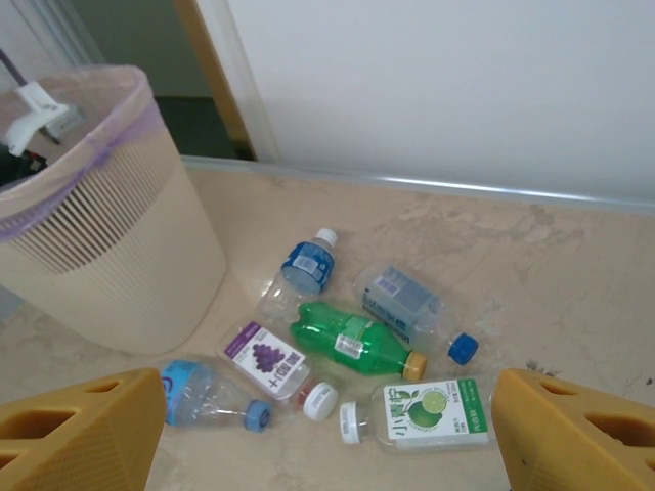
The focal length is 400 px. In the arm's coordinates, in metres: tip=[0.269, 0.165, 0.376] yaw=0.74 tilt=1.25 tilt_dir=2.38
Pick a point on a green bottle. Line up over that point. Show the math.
Green bottle: pixel (360, 343)
Where the gripper would land: below the image
Gap right in the image ≈ -0.027 m
Gap up in the image ≈ 0.188 m
Image right, in the arm's axes = (cos(yaw), sin(yaw)) = (cos(0.74), sin(0.74)) = (0.738, 0.674)
Image up, in the arm's axes = (-sin(yaw), cos(yaw)) = (-0.674, 0.738)
Move = gap right * image right + gap up * image up = -0.027 * (0.738, 0.674) + 0.188 * (-0.674, 0.738) = (-0.147, 0.121) m
Goal = tip + move = (0.269, 0.165) + (-0.147, 0.121) = (0.122, 0.286) m
Distance to move = sqrt((-0.147)^2 + 0.121^2) = 0.190 m
Lined up before the move (within 0.02 m)? 0.190 >= 0.02, so no
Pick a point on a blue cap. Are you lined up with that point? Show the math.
Blue cap: pixel (465, 347)
Where the gripper would land: below the image
Gap right in the image ≈ 0.084 m
Gap up in the image ≈ 0.184 m
Image right, in the arm's axes = (cos(yaw), sin(yaw)) = (cos(0.74), sin(0.74)) = (0.738, 0.674)
Image up, in the arm's axes = (-sin(yaw), cos(yaw)) = (-0.674, 0.738)
Move = gap right * image right + gap up * image up = 0.084 * (0.738, 0.674) + 0.184 * (-0.674, 0.738) = (-0.062, 0.192) m
Goal = tip + move = (0.269, 0.165) + (-0.062, 0.192) = (0.207, 0.357) m
Distance to move = sqrt((-0.062)^2 + 0.192^2) = 0.202 m
Lined up (within 0.02 m)? 0.202 >= 0.02, so no
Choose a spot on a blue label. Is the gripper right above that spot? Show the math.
Blue label: pixel (308, 258)
Where the gripper would land: below the image
Gap right in the image ≈ -0.088 m
Gap up in the image ≈ 0.319 m
Image right, in the arm's axes = (cos(yaw), sin(yaw)) = (cos(0.74), sin(0.74)) = (0.738, 0.674)
Image up, in the arm's axes = (-sin(yaw), cos(yaw)) = (-0.674, 0.738)
Move = gap right * image right + gap up * image up = -0.088 * (0.738, 0.674) + 0.319 * (-0.674, 0.738) = (-0.280, 0.176) m
Goal = tip + move = (0.269, 0.165) + (-0.280, 0.176) = (-0.011, 0.341) m
Distance to move = sqrt((-0.280)^2 + 0.176^2) = 0.331 m
Lined up (within 0.02 m)? 0.331 >= 0.02, so no
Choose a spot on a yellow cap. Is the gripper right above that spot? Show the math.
Yellow cap: pixel (417, 362)
Where the gripper would land: below the image
Gap right in the image ≈ 0.030 m
Gap up in the image ≈ 0.168 m
Image right, in the arm's axes = (cos(yaw), sin(yaw)) = (cos(0.74), sin(0.74)) = (0.738, 0.674)
Image up, in the arm's axes = (-sin(yaw), cos(yaw)) = (-0.674, 0.738)
Move = gap right * image right + gap up * image up = 0.030 * (0.738, 0.674) + 0.168 * (-0.674, 0.738) = (-0.091, 0.144) m
Goal = tip + move = (0.269, 0.165) + (-0.091, 0.144) = (0.178, 0.309) m
Distance to move = sqrt((-0.091)^2 + 0.144^2) = 0.170 m
Lined up (within 0.02 m)? 0.170 >= 0.02, so no
